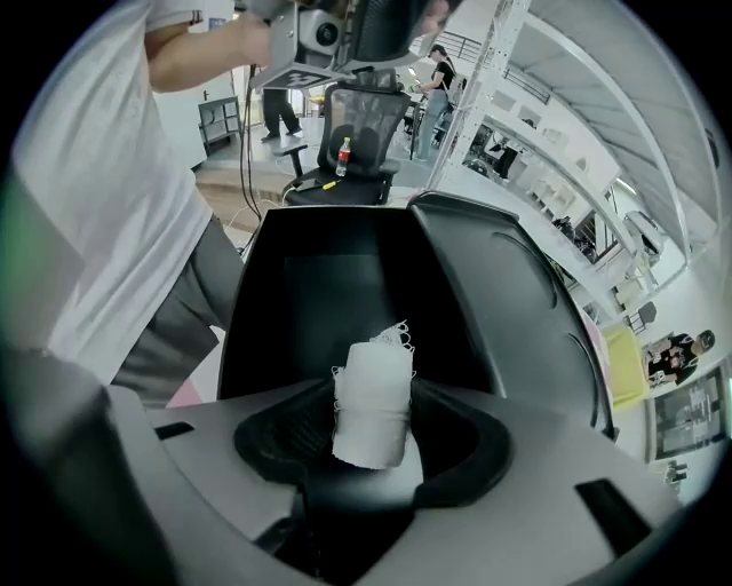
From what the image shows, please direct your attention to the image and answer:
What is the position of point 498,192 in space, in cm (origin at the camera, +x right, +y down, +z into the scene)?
(79.0, -61.3, 82.1)

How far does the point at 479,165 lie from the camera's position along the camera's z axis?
102.3 cm

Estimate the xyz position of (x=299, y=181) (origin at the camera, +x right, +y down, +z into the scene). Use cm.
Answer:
(-35.6, -57.1, 75.8)

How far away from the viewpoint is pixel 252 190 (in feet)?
3.502

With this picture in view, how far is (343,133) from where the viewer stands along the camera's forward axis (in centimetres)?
78.3

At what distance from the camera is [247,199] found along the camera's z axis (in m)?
1.069

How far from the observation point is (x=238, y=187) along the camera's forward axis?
41.43 inches

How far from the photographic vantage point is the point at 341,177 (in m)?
0.849

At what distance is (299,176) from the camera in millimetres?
841

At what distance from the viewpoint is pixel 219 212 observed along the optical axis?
38.97 inches

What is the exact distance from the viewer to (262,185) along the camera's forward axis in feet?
3.518

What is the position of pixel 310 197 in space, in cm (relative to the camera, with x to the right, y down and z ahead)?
(-26.7, -43.9, 71.1)
